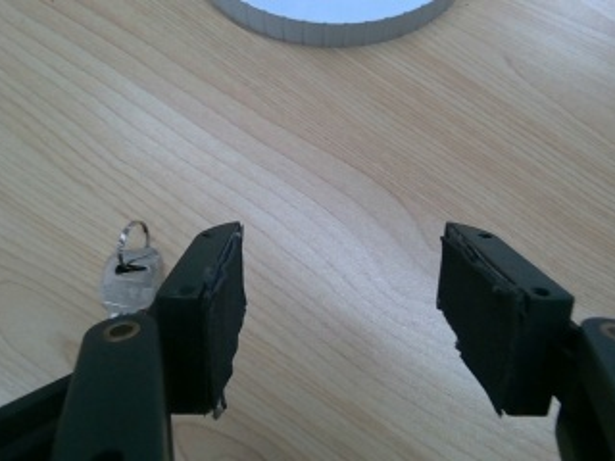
### From where the camera is, is the spot at x=398, y=404 the more distant one compared to the spot at x=421, y=150?
no

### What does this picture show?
Two black gripper fingers are open above a light wood-grain surface, with a small silver key or keys on a ring at the left and part of a round, pale-topped object with a ribbed grey rim at the top.

### Find the distance between the spot at x=454, y=87 and the camera.
8.1 in

### The keys at x=131, y=279 is it farther from camera than the spot at x=231, y=114?
no

### Is distance camera to the spot at x=12, y=120 smaller than 10 in?
yes

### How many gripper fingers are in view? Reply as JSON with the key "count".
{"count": 2}

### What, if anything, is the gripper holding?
Nothing

